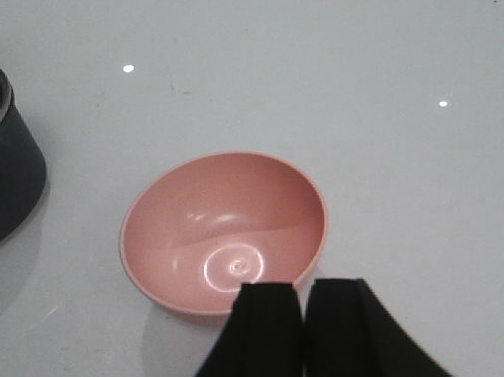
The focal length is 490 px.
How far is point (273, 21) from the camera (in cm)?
61.9
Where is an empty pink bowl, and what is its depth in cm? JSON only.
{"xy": [227, 232], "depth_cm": 36.9}
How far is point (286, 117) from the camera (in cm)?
48.7
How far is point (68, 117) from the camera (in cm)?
50.0
